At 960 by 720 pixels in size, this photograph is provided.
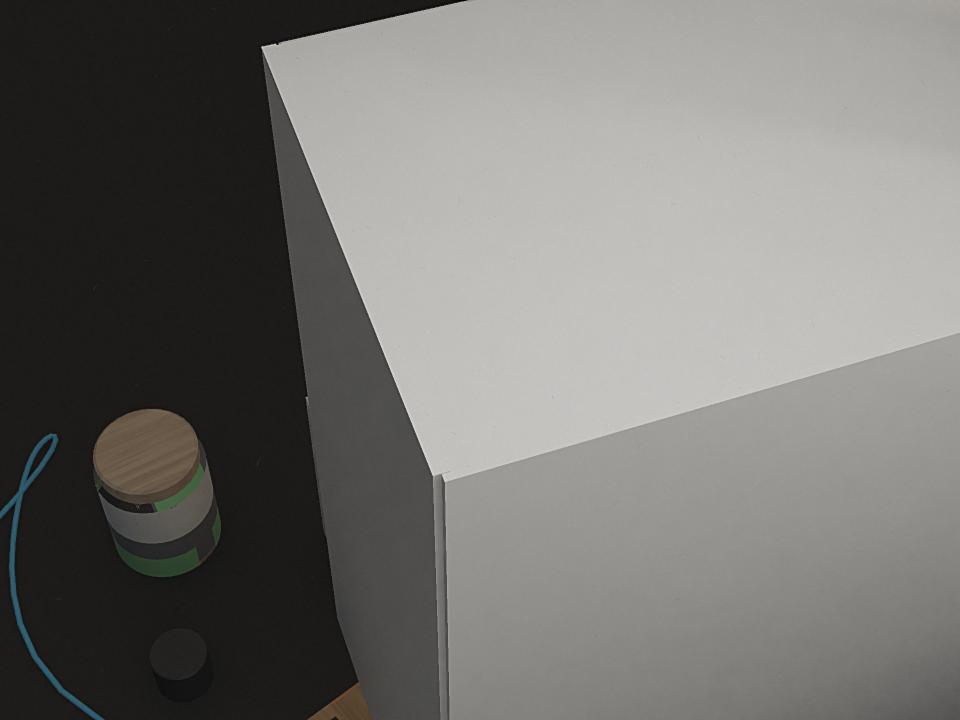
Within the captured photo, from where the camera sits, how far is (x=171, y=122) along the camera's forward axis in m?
1.41

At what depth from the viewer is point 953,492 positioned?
2.344 ft

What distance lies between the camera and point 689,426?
1.944 ft

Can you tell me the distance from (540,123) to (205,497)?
0.51 metres

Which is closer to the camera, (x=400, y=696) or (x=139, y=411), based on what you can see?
(x=400, y=696)

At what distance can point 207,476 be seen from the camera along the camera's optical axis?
1.09m

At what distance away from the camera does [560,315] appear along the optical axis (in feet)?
2.01

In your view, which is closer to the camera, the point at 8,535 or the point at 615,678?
the point at 615,678

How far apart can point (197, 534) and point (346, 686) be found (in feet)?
0.48

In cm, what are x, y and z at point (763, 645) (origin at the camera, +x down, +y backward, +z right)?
(13.8, -77.4, 13.7)

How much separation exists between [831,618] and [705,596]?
10.0cm

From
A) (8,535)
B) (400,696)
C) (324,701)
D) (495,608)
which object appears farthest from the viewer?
(8,535)

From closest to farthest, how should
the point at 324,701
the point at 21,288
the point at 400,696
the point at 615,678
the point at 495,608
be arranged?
the point at 495,608, the point at 615,678, the point at 400,696, the point at 324,701, the point at 21,288

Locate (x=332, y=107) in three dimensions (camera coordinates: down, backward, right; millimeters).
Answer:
(-108, -681, -63)

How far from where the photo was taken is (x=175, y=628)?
3.504ft

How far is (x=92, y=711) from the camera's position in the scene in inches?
41.88

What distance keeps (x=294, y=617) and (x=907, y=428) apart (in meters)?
0.57

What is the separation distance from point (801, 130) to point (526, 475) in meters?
0.20

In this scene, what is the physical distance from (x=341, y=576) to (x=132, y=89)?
62.1 cm

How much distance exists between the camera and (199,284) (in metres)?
1.30

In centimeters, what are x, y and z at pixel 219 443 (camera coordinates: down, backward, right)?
(6.3, -120.1, -19.6)

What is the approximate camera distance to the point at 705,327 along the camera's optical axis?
0.61m
